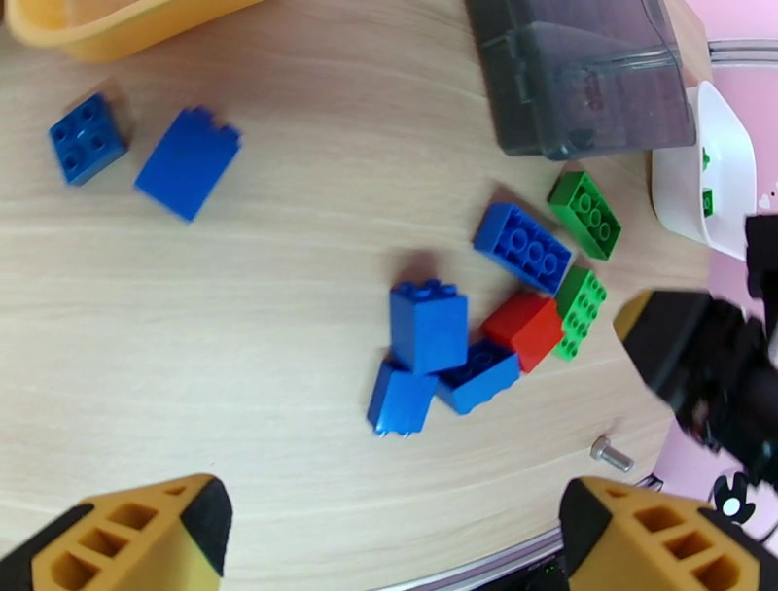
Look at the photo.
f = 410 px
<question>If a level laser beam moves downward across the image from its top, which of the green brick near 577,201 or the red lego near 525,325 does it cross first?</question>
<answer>the green brick</answer>
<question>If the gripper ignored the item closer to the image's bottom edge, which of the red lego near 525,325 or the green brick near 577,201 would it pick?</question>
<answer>the green brick</answer>
